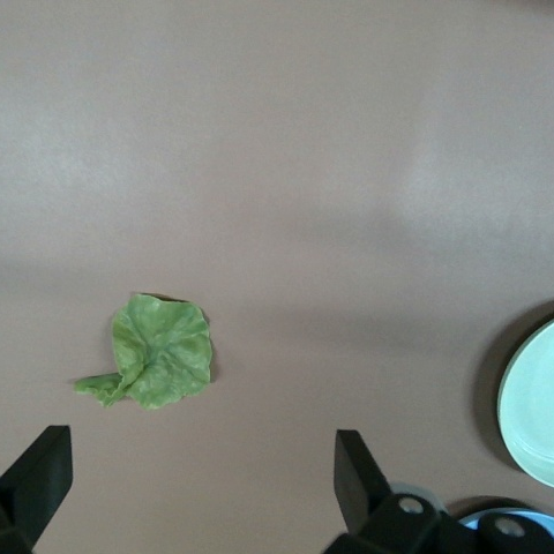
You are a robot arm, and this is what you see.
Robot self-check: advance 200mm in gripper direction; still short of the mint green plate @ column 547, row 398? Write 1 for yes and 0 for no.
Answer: 1
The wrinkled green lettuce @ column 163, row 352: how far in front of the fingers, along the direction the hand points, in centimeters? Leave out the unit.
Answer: 26.5
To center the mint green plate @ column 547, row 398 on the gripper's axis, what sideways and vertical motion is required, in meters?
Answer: right by 0.327, then down by 0.080
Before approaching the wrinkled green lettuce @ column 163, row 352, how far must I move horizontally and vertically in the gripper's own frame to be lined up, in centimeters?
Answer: left by 5.6, then down by 2.9
